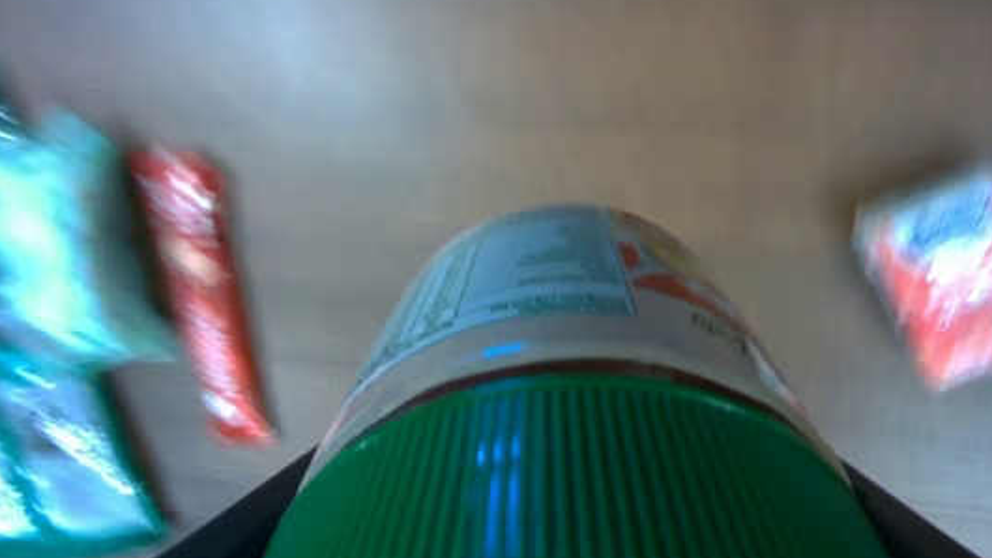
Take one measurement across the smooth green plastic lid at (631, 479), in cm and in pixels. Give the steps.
Real size ≈ 5.9 cm
Endpoints: (315, 479), (841, 480)
Size in the image = √((841 − 315)² + (480 − 479)²) = 526 px
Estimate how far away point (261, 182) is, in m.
0.297
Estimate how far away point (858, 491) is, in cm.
7.4
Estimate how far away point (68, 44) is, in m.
0.296
